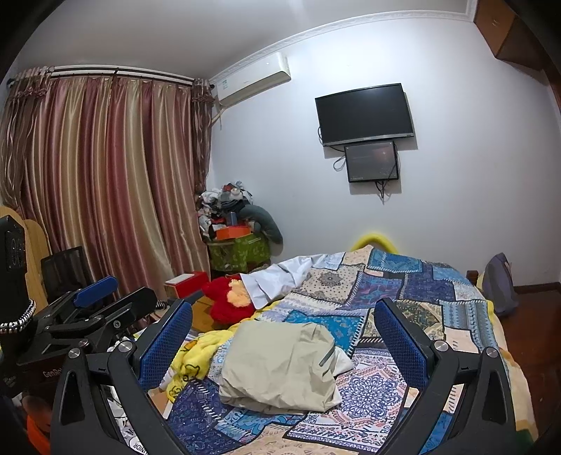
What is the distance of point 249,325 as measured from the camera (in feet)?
1.792

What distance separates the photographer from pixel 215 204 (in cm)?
213.4

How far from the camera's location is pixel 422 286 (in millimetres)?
666

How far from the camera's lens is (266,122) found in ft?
6.270

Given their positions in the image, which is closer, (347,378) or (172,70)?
(347,378)

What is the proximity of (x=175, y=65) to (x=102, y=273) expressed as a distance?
2.197 metres

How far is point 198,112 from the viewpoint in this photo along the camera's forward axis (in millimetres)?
2030

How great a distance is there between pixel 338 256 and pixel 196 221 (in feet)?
5.008

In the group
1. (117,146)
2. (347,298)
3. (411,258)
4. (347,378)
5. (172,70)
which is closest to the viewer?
(347,378)

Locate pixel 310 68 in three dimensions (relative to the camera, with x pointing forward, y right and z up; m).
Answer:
(1.534, 0.257, 1.552)

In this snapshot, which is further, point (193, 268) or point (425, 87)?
point (193, 268)

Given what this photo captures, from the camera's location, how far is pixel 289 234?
6.793ft

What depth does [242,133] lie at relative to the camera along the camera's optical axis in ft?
6.838

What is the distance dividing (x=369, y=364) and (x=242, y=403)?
311 mm

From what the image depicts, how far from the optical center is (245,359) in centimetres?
42.8

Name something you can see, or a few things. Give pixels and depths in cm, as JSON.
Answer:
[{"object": "garment", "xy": [283, 368], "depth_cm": 40.5}, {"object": "crumpled yellow blanket", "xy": [196, 354], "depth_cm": 47.4}]

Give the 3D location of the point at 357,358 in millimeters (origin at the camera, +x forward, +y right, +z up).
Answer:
(457, 190, -312)

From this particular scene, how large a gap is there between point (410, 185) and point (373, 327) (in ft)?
4.269
